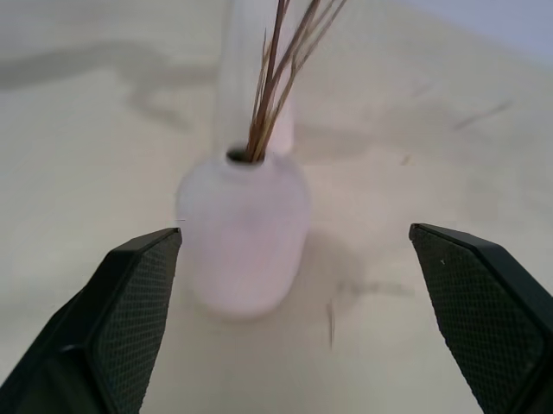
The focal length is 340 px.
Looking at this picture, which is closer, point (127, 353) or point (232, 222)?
point (127, 353)

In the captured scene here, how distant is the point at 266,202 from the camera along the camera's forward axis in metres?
0.157

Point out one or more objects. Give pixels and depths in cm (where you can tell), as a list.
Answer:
- round vase (244, 231): 15.8 cm
- yellow sprig (281, 70)

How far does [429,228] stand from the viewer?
0.309 feet

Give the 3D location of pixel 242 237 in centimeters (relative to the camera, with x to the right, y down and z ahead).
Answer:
(-1.4, 1.5, 15.9)

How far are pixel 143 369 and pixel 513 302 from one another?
75 millimetres

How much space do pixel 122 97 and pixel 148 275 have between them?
1.126 feet

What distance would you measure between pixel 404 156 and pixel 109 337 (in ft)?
1.107

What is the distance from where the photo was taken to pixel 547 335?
56 mm

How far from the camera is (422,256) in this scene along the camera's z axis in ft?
0.318

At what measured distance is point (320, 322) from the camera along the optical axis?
0.211 m

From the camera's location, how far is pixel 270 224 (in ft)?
0.521

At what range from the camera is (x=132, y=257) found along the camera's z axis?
0.074 meters

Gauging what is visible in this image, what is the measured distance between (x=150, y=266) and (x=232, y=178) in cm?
8.0

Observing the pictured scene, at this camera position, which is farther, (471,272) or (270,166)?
(270,166)

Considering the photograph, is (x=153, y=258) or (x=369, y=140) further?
(x=369, y=140)

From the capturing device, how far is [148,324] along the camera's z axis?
76mm

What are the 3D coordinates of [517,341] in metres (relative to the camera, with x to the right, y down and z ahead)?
(0.044, 0.025, 0.061)
